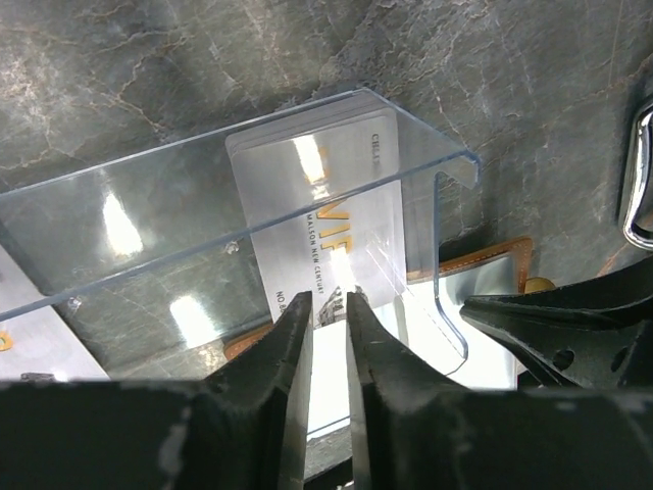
The actual distance between point [493, 357] and point [264, 132] is close to 19.6 cm.
By my estimate, point [295, 268] is 18.2 cm from the camera.
The direct distance between point [378, 69] and point [375, 274] works out to 8.4 cm.
Measured from the camera, point [375, 274] is 19.4 cm away.
Looking through the camera, point [231, 59] is about 13.9 cm away.
